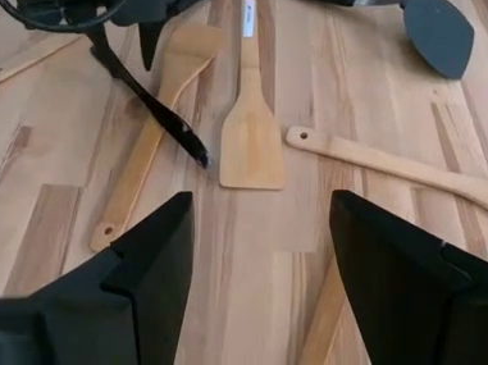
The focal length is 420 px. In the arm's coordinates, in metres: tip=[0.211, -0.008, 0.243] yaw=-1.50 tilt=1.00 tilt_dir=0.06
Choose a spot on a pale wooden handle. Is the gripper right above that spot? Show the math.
Pale wooden handle: at (331, 301)
Spot straight below the gripper: (236, 362)
Gap right in the image ≈ 0.077 m
Gap up in the image ≈ 0.044 m
Image right, in the arm's axes = (cos(yaw), sin(yaw)) = (cos(-1.50), sin(-1.50)) = (0.071, -0.997)
Image up, in the arm's axes = (-sin(yaw), cos(yaw)) = (0.997, 0.071)
Move = gap right × image right + gap up × image up = 0.077 × (0.071, -0.997) + 0.044 × (0.997, 0.071) = (0.049, -0.074) m
New position = tip + move = (0.211, -0.008) + (0.049, -0.074) = (0.260, -0.082) m
Distance to move = √(0.049² + (-0.074)²) = 0.089 m
Lined up (within 0.02 m)? 0.089 ≥ 0.02, so no
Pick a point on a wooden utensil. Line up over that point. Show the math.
Wooden utensil: at (251, 162)
Spot straight below the gripper: (236, 362)
Gap right in the image ≈ 0.017 m
Gap up in the image ≈ 0.178 m
Image right, in the arm's axes = (cos(yaw), sin(yaw)) = (cos(-1.50), sin(-1.50)) = (0.071, -0.997)
Image up, in the arm's axes = (-sin(yaw), cos(yaw)) = (0.997, 0.071)
Move = gap right × image right + gap up × image up = 0.017 × (0.071, -0.997) + 0.178 × (0.997, 0.071) = (0.179, -0.004) m
New position = tip + move = (0.211, -0.008) + (0.179, -0.004) = (0.390, -0.012) m
Distance to move = √(0.179² + (-0.004)²) = 0.179 m
Lined up before moving (within 0.02 m)? 0.179 ≥ 0.02, so no
